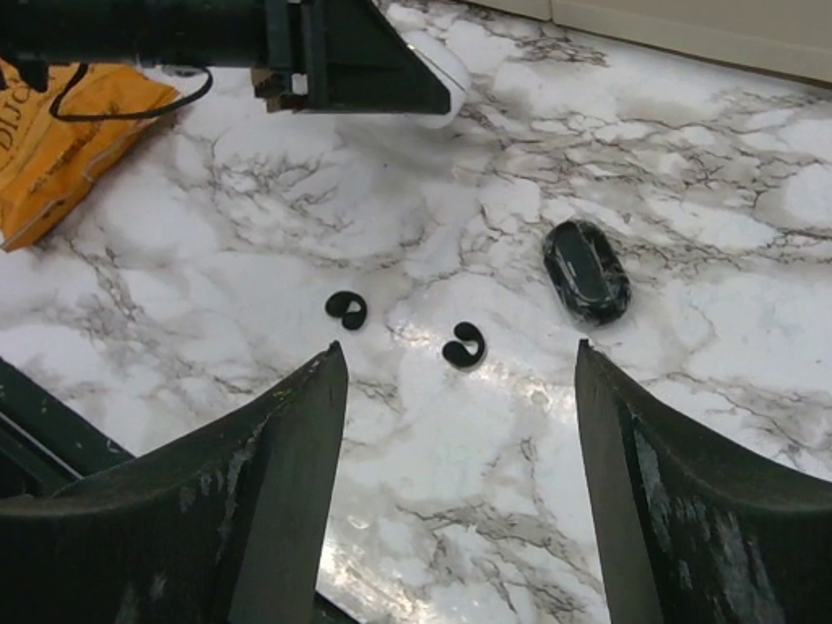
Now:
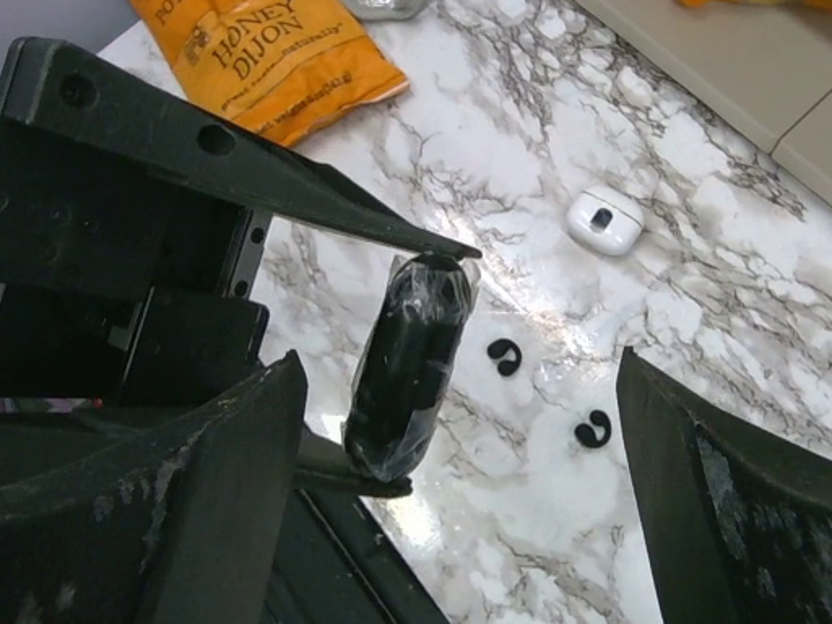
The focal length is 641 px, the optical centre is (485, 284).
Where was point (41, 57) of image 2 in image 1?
moved
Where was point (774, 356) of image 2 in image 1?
[627, 199]
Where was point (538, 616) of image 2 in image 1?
[470, 580]
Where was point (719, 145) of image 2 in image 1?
[502, 34]
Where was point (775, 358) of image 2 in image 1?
[629, 199]
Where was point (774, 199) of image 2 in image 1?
[572, 58]
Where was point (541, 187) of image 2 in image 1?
[342, 138]
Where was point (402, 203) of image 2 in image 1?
[206, 208]
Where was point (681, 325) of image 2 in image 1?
[522, 208]
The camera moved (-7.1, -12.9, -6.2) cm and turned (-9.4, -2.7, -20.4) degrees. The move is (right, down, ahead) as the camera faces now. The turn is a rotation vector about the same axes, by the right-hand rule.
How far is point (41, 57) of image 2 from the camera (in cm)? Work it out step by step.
In image 1: it moved, so can't triangulate
Depth by eye ≈ 14.6 cm
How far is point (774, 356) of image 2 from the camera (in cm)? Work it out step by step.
In image 1: (627, 199)
Lens distortion: small
Corrected for the turn = (627, 199) rotated by (9.4, 2.7, 20.4) degrees = (704, 153)
Shift in y = 153 - 356 = -203 px
Pixels from centre = 153 - 284 = -131 px
Depth = (focal length * move down - pixels from centre * move ahead) / shift = (641 * (-12.9) - (-131) * (-6.2)) / (-203) = (-8268.9 - 812.2) / (-203) = -9081.1 / (-203) = 44.7 cm
